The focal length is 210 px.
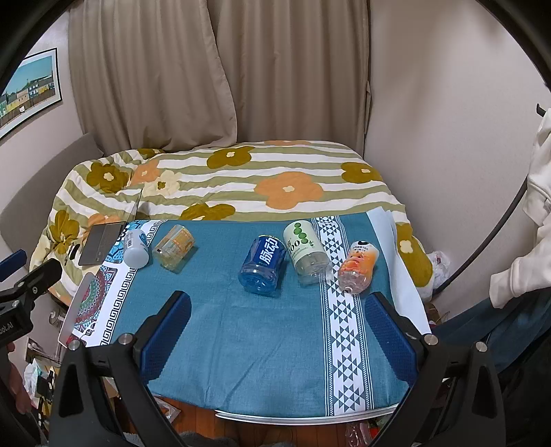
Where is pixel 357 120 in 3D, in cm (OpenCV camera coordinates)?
(53.6, -77.6, 122.0)

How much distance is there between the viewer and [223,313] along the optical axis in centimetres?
33.0

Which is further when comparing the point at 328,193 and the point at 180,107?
the point at 180,107

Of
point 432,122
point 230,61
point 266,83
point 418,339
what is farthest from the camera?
point 266,83

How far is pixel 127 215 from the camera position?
2.913 ft

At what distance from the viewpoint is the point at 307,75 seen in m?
1.065

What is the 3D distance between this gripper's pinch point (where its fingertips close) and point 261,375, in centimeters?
20.6

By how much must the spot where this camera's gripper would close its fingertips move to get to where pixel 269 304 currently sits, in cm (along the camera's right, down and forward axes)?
(-1.5, 7.6, 21.1)

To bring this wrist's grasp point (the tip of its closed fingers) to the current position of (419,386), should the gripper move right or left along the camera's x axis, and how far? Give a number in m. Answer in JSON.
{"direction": "right", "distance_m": 0.043}

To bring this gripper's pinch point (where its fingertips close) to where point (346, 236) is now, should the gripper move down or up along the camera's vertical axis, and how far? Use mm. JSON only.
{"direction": "up", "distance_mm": 34}

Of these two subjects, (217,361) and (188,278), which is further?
(188,278)

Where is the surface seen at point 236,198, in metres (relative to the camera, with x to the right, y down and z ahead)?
(-0.176, -0.157, 0.875)

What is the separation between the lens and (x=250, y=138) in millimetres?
1388

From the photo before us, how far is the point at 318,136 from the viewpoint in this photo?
4.510 ft

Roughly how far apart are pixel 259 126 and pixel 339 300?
4.383 ft

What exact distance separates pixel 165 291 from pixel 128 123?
5.161ft

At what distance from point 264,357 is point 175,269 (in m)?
0.248

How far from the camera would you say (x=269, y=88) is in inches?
45.03

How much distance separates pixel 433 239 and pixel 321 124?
1.034 meters

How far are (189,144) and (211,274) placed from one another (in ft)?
4.390

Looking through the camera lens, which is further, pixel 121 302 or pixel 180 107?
pixel 180 107

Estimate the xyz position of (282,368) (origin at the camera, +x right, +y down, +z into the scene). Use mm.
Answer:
(7, 189, 263)

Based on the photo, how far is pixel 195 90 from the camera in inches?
41.26

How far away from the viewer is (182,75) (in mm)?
975

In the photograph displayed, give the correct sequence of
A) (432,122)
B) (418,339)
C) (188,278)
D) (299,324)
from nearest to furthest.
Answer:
(418,339), (299,324), (188,278), (432,122)

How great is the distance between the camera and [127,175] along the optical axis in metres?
1.147

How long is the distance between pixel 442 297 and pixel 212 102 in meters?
1.610
